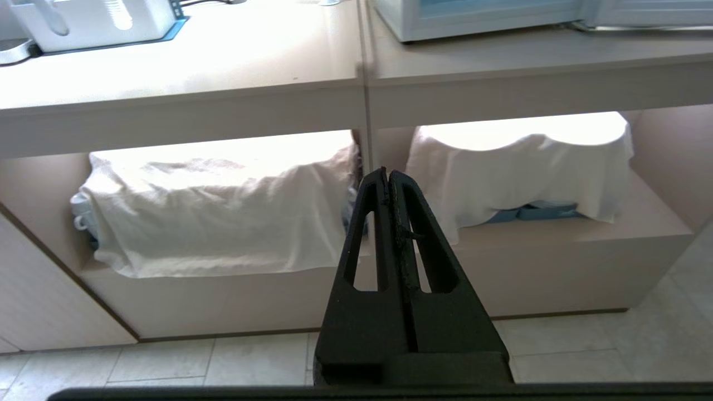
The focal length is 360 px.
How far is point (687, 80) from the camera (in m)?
0.625
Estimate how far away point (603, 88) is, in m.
0.631
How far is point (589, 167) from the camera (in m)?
0.854
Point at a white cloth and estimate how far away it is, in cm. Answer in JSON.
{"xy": [221, 208], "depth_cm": 92.9}
